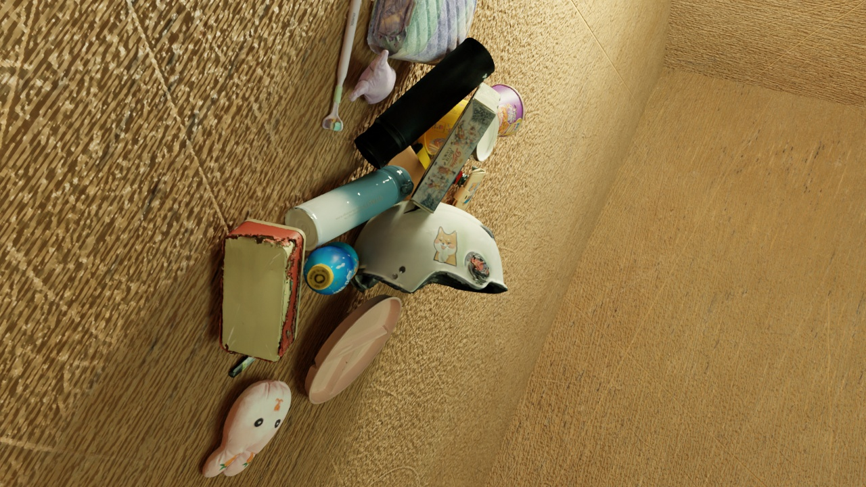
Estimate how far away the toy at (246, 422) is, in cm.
90.1
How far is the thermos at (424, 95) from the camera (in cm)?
96.3
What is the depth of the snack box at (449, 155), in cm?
98.4
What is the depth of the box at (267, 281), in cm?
76.8
